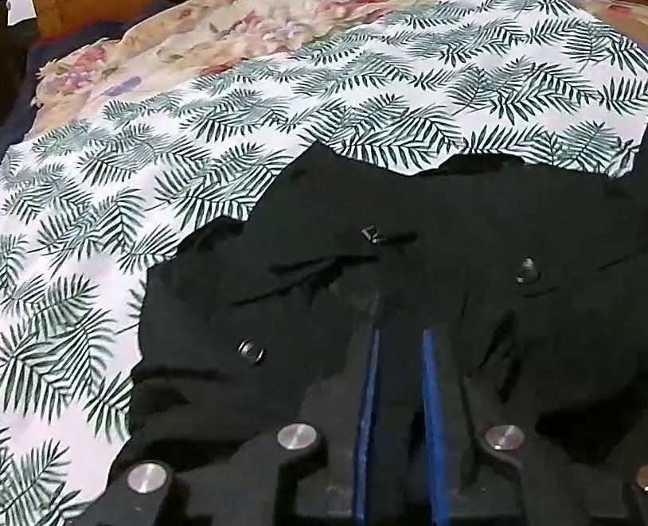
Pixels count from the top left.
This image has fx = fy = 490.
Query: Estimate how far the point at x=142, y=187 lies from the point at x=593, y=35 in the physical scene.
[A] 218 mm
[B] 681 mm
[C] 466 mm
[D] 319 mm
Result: B
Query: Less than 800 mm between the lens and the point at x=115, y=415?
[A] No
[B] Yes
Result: B
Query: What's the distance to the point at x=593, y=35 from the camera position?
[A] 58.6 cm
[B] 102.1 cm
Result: A
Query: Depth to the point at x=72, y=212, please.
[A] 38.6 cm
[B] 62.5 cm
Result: B
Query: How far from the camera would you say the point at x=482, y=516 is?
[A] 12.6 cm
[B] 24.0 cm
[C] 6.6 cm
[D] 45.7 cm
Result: C
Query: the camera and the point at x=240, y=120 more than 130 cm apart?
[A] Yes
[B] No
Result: B
